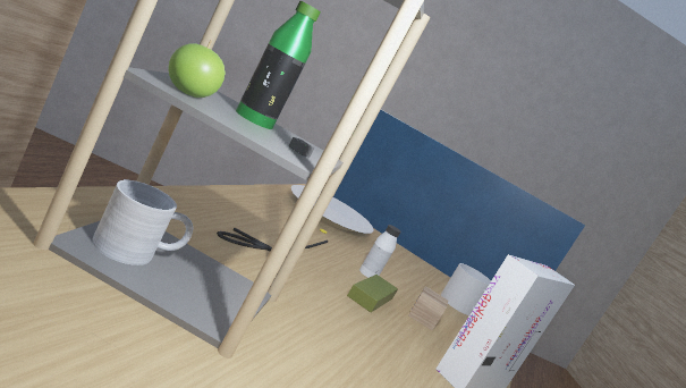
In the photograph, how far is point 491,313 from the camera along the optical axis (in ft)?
2.837

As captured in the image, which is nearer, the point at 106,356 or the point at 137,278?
the point at 106,356

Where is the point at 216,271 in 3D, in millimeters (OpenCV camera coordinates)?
(-187, 114, 817)

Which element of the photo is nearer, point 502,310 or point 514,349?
point 502,310

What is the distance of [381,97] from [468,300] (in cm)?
66.0

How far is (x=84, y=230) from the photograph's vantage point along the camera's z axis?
2.413ft

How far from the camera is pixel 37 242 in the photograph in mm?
661

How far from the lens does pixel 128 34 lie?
60.7cm

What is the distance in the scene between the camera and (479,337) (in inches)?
34.27

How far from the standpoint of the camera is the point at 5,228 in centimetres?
66.6

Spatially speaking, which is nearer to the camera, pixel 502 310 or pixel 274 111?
pixel 274 111

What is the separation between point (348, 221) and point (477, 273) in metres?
0.367

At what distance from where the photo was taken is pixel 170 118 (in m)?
0.820

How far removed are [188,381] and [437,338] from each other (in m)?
0.579

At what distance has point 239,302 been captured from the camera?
0.768m

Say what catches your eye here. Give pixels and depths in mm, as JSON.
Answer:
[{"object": "box", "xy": [372, 293], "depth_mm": 1012}, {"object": "block", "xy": [429, 308], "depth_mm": 1064}]

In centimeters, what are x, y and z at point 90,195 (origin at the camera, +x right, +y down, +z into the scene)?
(-39.1, 0.3, 86.2)

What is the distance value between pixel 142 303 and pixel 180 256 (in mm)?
147
